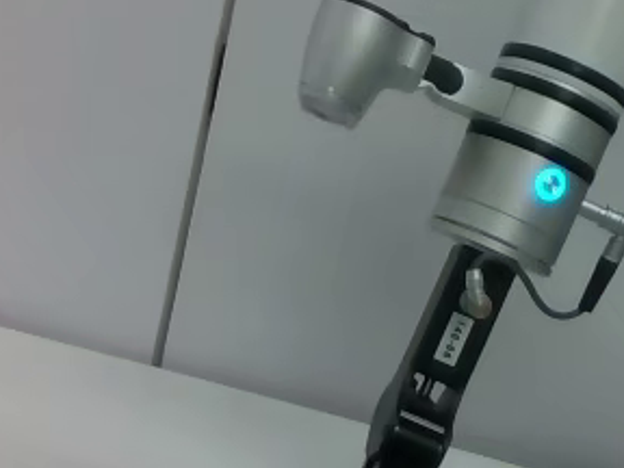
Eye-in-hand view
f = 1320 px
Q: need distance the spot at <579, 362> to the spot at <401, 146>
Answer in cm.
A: 16.9cm.
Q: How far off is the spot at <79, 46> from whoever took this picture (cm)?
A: 79.4cm.
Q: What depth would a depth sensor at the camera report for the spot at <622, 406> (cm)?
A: 78.5cm.
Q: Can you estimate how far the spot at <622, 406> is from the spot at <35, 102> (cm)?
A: 39.7cm.
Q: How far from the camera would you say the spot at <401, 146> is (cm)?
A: 77.6cm.
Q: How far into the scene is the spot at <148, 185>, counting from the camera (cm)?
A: 80.5cm.
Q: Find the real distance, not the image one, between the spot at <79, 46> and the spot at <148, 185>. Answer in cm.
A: 9.1cm.
